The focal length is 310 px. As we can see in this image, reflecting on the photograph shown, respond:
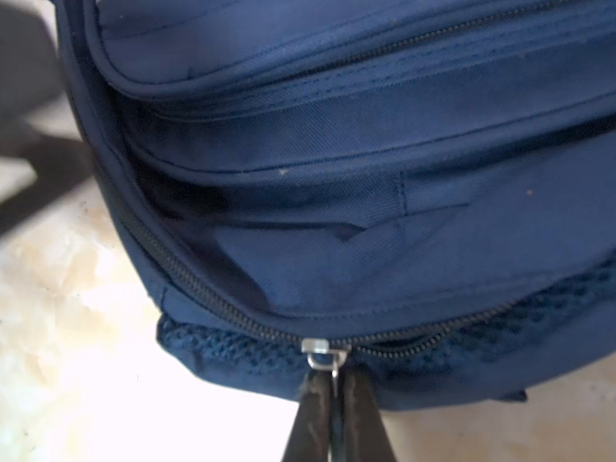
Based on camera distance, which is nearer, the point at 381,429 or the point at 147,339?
the point at 381,429

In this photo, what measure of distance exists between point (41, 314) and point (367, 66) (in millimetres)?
213

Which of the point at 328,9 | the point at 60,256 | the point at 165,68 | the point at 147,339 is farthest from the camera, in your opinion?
the point at 60,256

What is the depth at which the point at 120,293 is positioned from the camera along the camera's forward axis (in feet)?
0.568

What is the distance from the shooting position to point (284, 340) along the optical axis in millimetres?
95

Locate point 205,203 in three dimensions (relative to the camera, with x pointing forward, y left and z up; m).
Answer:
(0.119, 0.037, 0.010)

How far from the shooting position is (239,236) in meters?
0.108

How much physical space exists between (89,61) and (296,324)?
13.2 cm

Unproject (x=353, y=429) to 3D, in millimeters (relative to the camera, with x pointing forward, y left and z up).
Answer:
(74, -11, -43)

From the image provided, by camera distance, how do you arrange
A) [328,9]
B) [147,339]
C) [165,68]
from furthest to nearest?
1. [147,339]
2. [165,68]
3. [328,9]

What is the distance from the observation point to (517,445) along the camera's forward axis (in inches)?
4.11

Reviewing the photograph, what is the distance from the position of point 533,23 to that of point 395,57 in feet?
0.118

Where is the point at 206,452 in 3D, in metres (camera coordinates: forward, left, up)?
(0.141, 0.043, -0.088)

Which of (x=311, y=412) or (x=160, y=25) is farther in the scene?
(x=160, y=25)

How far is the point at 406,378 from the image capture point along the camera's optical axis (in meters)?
0.098

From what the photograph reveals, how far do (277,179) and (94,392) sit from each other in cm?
14.5

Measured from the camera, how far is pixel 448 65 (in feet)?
0.282

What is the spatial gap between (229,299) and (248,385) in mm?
34

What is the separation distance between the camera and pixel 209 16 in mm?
114

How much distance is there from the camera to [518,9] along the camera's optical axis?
0.248 feet

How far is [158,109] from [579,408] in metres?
0.179

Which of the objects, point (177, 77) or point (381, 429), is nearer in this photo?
point (381, 429)

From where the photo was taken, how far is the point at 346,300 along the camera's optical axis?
0.090 meters
